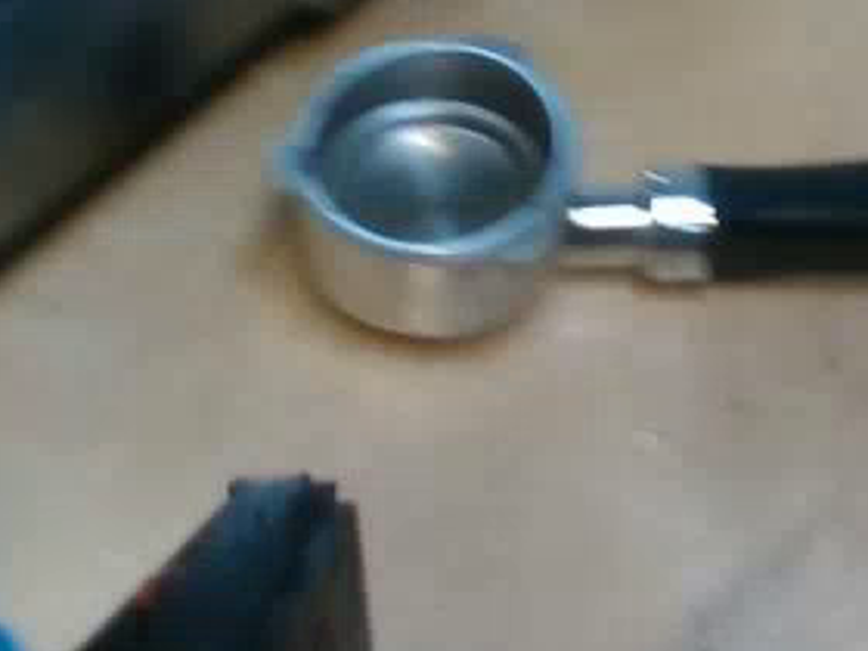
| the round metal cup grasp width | 0.060 metres |
